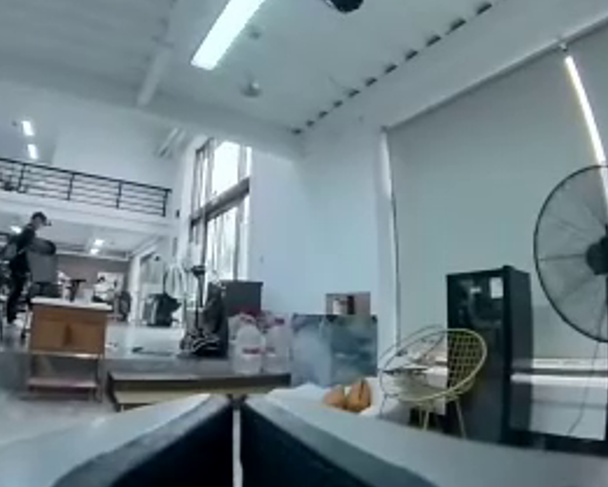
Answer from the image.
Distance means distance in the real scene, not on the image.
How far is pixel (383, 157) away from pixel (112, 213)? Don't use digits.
four hundred fifty centimetres
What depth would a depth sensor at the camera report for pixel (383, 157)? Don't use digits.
three hundred thirty-five centimetres
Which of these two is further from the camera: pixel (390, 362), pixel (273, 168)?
pixel (273, 168)
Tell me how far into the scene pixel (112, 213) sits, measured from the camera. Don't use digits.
five hundred thirty-five centimetres
